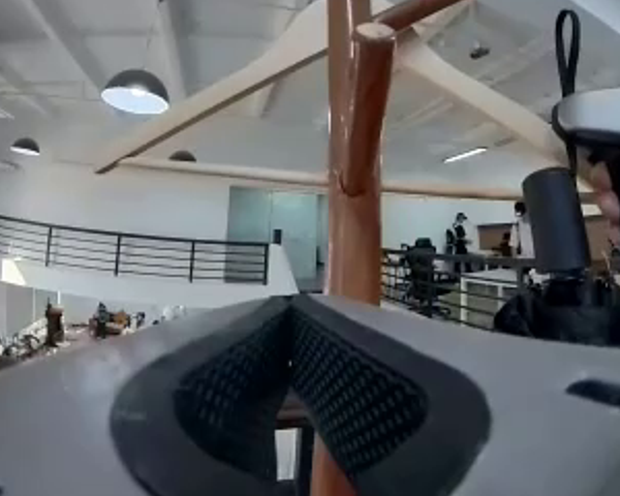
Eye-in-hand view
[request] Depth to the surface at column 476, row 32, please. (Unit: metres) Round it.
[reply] 2.9 m
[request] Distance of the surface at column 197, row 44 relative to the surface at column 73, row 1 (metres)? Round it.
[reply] 1.7 m
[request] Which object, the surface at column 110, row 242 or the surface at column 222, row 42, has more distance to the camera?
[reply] the surface at column 110, row 242
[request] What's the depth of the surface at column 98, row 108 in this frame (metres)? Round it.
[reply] 5.1 m
